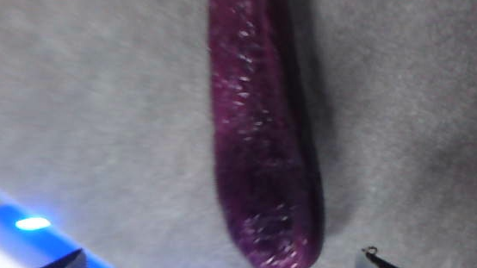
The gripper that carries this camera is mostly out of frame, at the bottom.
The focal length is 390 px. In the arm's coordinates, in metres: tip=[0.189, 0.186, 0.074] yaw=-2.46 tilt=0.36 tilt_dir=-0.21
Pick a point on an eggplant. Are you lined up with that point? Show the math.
Eggplant: at (262, 142)
Going straight down, the gripper lands at: (238, 242)
Gap right in the picture ~ 0.009 m
Gap up in the picture ~ 0.041 m
Picture right, in the arm's axes = (cos(yaw), sin(yaw)) = (cos(-2.46), sin(-2.46)) = (-0.777, -0.630)
Picture up, in the arm's axes = (-sin(yaw), cos(yaw)) = (0.630, -0.777)
Move = gap right * picture right + gap up * picture up = 0.009 * (-0.777, -0.630) + 0.041 * (0.630, -0.777) = (0.019, -0.038) m
Target = tip + move = (0.189, 0.186) + (0.019, -0.038) = (0.208, 0.148) m
Length of the move = sqrt(0.019**2 + (-0.038)**2) = 0.042 m
Lined up (within 0.02 m)? 0.042 >= 0.02, so no
